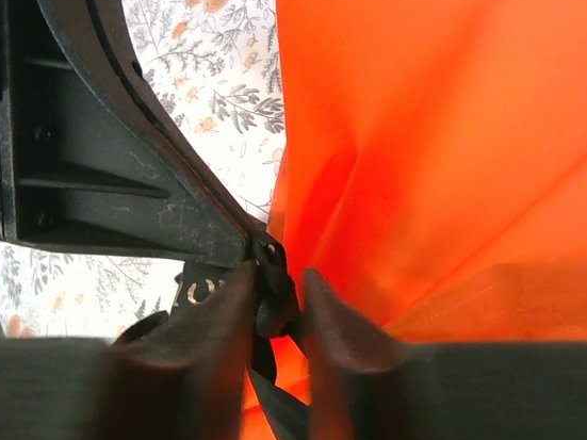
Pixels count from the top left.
As seen in the photo, which lies farther from the camera: the spot at pixel <99, 23> or the spot at pixel <226, 142>?
[A] the spot at pixel <99, 23> [B] the spot at pixel <226, 142>
B

As seen in the photo, which lies farther from the camera: the spot at pixel <189, 27> or the spot at pixel <69, 132>?
[A] the spot at pixel <69, 132> [B] the spot at pixel <189, 27>
B

As seen in the photo, which lies farther from the camera: the spot at pixel <371, 353> or the spot at pixel <255, 299>?
[A] the spot at pixel <255, 299> [B] the spot at pixel <371, 353>
A

Camera distance of the spot at pixel <179, 176>?
[A] 14 centimetres [B] 8 centimetres
A

